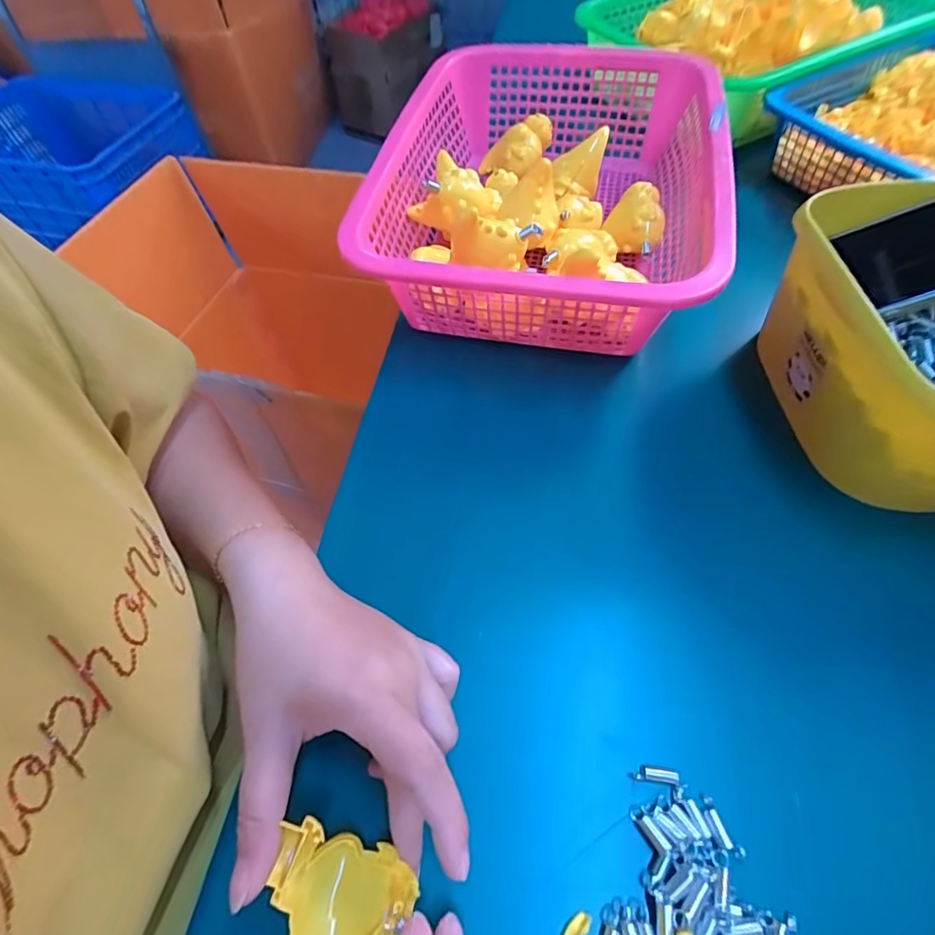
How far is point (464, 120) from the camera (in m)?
0.386
